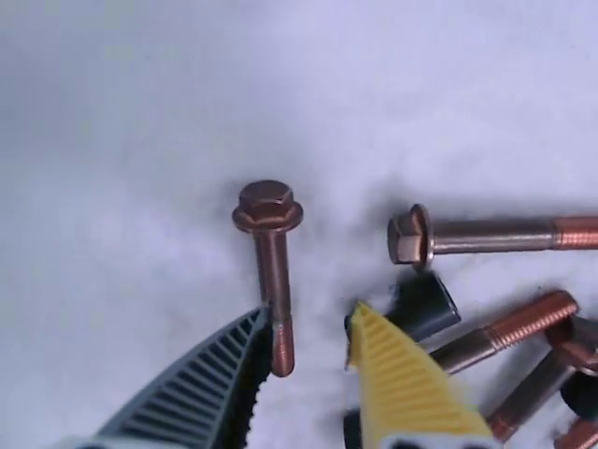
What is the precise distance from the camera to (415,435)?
79 mm

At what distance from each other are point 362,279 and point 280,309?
1.20 inches

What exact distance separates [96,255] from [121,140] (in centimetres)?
4.5

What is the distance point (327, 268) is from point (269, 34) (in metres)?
0.076

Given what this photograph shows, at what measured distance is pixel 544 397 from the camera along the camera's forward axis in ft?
0.485

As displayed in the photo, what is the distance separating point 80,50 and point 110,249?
65 millimetres

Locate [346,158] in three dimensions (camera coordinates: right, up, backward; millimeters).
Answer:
(14, 21, -130)

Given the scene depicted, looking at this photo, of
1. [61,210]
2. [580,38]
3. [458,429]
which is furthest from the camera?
[61,210]

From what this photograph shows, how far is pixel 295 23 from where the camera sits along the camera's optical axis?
113mm

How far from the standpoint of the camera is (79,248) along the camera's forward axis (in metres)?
0.150

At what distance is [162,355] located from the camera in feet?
0.559

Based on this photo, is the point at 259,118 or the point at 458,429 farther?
the point at 259,118

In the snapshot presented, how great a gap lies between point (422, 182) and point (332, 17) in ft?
0.178

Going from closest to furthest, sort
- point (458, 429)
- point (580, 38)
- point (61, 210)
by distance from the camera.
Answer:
point (458, 429), point (580, 38), point (61, 210)

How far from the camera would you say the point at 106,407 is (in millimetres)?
188

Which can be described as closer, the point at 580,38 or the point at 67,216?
the point at 580,38

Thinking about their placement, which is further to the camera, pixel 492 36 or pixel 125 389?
pixel 125 389

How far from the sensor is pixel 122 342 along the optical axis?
0.553 feet

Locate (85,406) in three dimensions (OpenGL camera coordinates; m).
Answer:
(-0.097, -0.081, -0.189)

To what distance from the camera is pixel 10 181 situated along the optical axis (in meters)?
0.141

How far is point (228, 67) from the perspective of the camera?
12.0 centimetres

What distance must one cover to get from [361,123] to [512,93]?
42 millimetres

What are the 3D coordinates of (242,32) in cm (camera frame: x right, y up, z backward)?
(-1.6, 5.2, -11.5)
